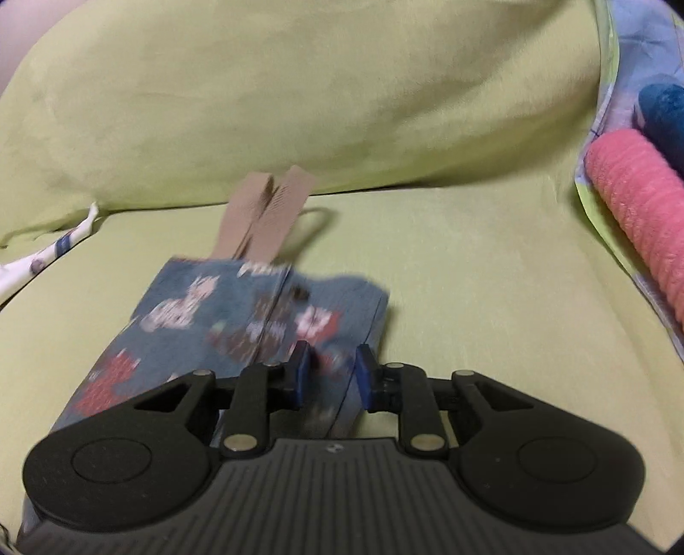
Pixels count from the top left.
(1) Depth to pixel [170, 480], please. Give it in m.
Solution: Approx. 0.039 metres
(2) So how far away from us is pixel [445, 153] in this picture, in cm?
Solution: Approx. 29.9 centimetres
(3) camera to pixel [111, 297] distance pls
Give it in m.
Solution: Approx. 0.261 metres
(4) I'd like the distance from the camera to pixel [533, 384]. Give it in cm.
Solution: Approx. 16.1 centimetres
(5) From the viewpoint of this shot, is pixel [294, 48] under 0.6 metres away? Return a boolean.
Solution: True
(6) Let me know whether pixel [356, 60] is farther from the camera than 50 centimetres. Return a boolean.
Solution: False
